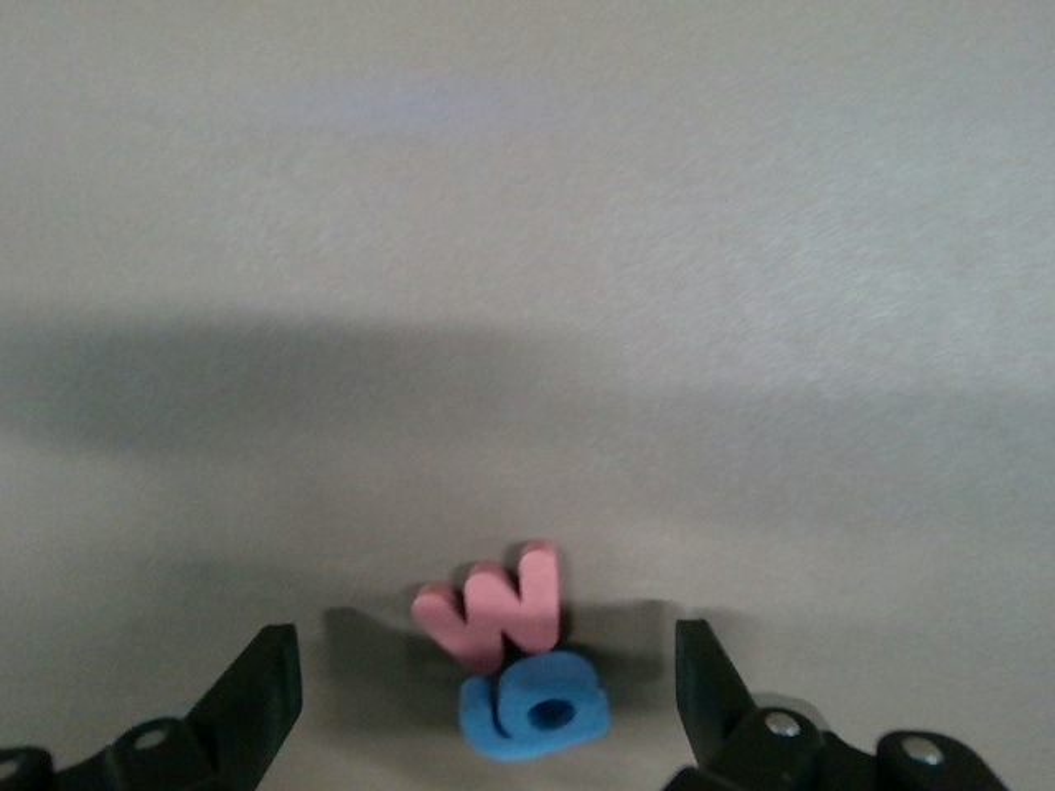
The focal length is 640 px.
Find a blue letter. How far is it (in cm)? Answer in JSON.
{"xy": [531, 711], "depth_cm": 15.2}
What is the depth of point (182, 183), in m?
0.15
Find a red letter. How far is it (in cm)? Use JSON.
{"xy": [492, 610], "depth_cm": 15.1}
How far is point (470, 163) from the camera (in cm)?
14.8
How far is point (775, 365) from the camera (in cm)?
14.9
